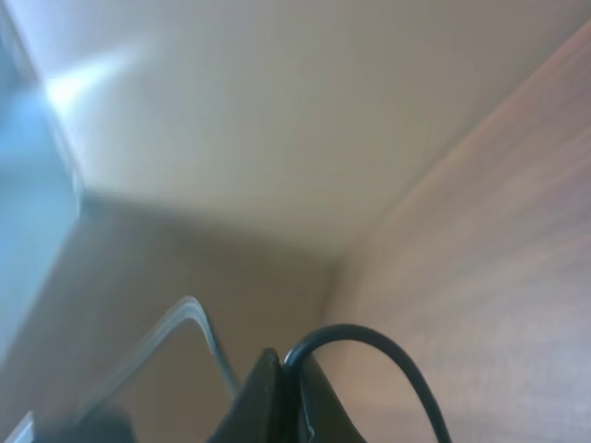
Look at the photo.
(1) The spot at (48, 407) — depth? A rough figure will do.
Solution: 37 inches
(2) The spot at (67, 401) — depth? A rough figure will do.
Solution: 38 inches
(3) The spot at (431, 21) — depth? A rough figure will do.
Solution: 18 inches
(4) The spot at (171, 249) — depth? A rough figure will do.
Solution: 45 inches
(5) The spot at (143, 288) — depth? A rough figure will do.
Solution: 43 inches
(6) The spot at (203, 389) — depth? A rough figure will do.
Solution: 39 inches
